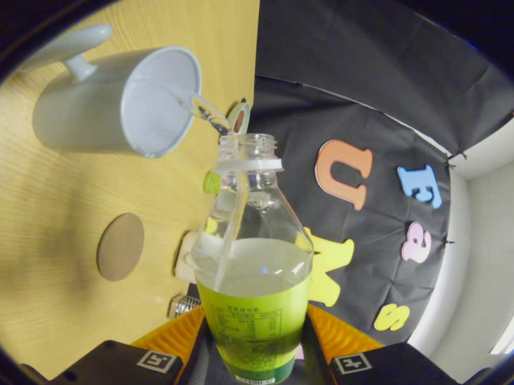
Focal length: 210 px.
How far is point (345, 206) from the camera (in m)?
0.817
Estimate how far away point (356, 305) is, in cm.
82.8
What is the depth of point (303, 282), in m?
0.093
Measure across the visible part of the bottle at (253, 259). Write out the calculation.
Physical size ~ 5.8 cm
Opposite edges: (191, 252), (310, 266)
Size in the image = sqrt((310 - 191)**2 + (266 - 252)**2) = 120 px
